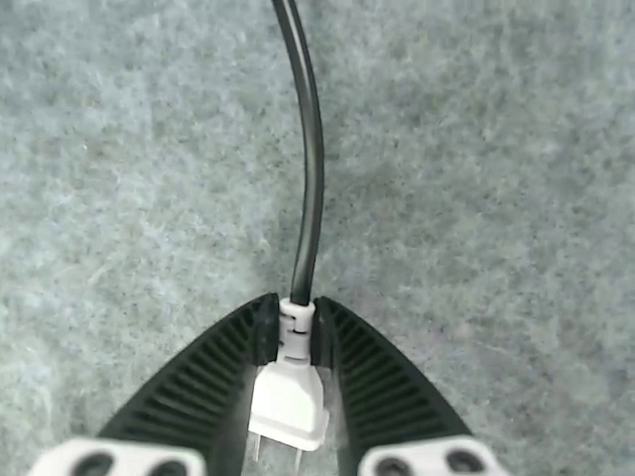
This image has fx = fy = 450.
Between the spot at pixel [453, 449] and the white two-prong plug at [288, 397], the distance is six centimetres.
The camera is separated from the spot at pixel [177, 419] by eight centimetres.
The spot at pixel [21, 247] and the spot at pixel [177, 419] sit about eight centimetres from each other.
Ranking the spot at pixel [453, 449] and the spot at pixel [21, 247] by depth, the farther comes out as the spot at pixel [21, 247].
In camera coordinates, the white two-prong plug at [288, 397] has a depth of twelve centimetres.
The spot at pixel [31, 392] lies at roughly thirteen centimetres from the camera.
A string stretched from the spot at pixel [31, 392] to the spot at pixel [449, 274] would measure thirteen centimetres.
